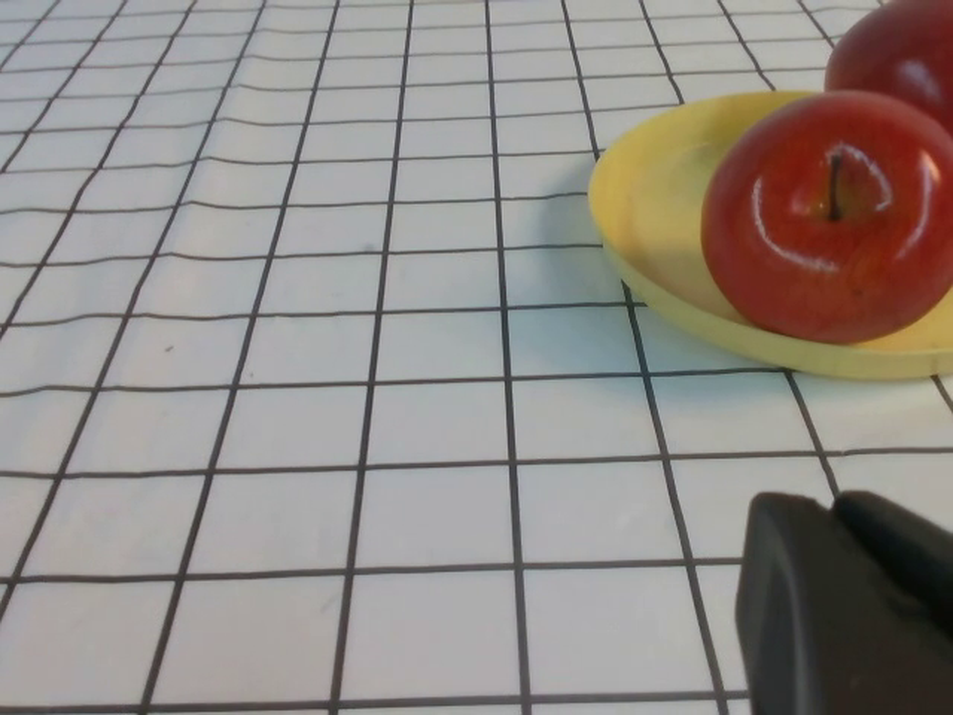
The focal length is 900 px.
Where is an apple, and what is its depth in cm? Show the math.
Pixel: (828, 201)
Edge pixels: (826, 93), (826, 341)
Size in the image = 341 - 93 = 248 px
Physical size ≈ 7.6 cm
Distance from the camera = focal length · physical size / size in the image = 900 · 7.6 / 248 = 27.6 cm
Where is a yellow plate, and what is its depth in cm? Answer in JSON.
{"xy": [649, 179], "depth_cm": 39.4}
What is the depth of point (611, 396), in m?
0.298
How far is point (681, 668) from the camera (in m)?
0.226
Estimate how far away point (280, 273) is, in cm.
35.9
